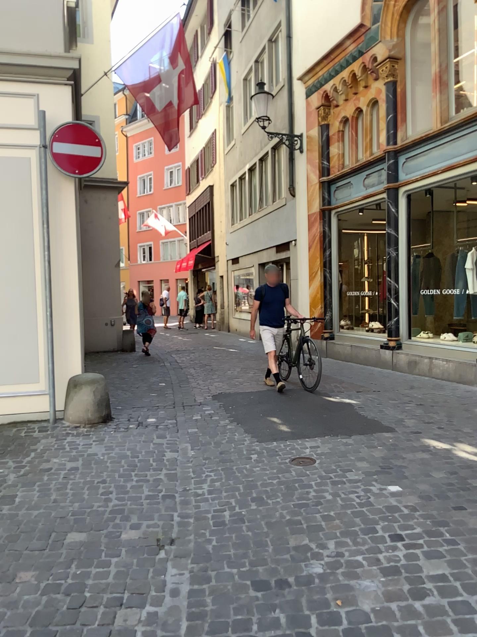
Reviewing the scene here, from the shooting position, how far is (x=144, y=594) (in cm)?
238

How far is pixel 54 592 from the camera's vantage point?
2391 mm

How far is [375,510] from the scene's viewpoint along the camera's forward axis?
3.12 meters

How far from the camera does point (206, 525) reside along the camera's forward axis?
3.04 metres

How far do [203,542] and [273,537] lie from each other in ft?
1.24

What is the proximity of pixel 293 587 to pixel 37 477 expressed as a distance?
85.9 inches

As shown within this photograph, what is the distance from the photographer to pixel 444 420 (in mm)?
4918

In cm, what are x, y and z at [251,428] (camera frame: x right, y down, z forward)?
(11, 105, 495)

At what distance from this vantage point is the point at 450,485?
3.45 m

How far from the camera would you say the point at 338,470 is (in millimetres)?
3779

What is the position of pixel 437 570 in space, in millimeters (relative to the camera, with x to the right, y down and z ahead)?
(926, 1184, 2463)

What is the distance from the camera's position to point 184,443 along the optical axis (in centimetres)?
457

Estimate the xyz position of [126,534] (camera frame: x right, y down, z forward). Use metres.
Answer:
(-0.63, 1.22, 2.93)

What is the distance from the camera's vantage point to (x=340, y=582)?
241 centimetres
